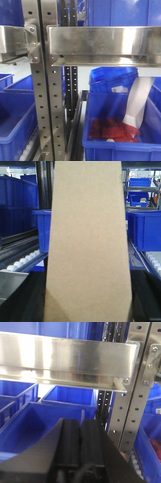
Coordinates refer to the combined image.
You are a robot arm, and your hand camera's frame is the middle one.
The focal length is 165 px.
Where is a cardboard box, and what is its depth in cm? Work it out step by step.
Pixel: (87, 245)
Edges: (49, 241), (127, 241)
Apparent size = 127 - 49 = 78 px
True size ≈ 4.3 cm
Distance = focal length × true size / apparent size = 165 × 4.3 / 78 = 9.1 cm
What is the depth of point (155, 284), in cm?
8.7
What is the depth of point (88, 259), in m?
0.09
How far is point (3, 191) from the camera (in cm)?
86.9
